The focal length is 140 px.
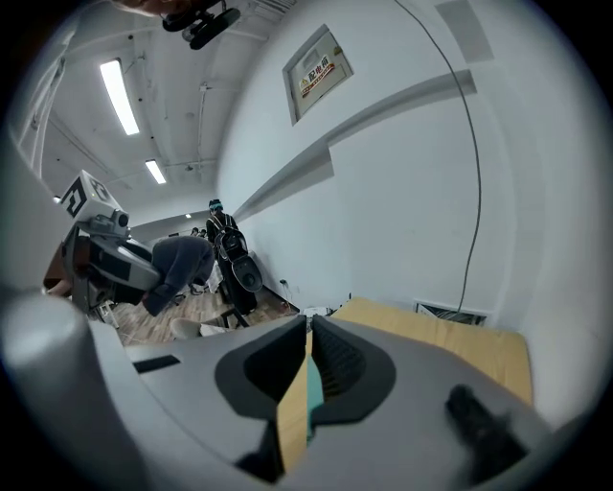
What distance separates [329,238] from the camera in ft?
3.22

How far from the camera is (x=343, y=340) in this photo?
6.8 cm

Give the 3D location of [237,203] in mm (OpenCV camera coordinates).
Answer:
(-1157, -667, 2174)

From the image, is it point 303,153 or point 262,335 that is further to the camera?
point 303,153

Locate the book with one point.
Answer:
[311,395]

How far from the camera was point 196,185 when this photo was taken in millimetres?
3702

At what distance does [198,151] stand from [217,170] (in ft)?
2.43

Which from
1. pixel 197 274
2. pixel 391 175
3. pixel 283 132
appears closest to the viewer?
pixel 197 274

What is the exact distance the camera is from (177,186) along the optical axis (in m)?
3.28

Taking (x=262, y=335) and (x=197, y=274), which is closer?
(x=262, y=335)

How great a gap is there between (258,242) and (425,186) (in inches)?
86.15

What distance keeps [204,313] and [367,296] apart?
2.70m

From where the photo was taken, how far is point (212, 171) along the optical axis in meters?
3.48

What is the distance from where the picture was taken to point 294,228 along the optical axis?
1.30m

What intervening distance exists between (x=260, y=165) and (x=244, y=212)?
1.42m

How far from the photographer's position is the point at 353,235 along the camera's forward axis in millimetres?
697

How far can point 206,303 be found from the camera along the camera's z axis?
2431 mm

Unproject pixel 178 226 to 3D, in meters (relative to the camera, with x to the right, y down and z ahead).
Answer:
(-4.255, -0.590, 3.809)
